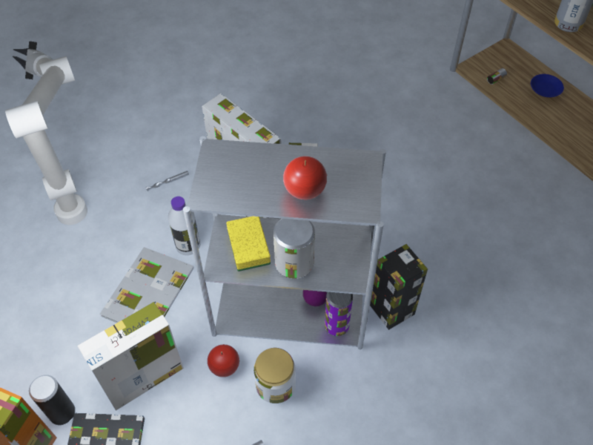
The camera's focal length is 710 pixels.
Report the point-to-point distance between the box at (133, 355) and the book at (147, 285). around 0.29 meters
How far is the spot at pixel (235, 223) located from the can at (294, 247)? around 0.17 meters
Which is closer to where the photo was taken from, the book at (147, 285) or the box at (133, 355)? the box
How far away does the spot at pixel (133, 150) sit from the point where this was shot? around 1.81 meters
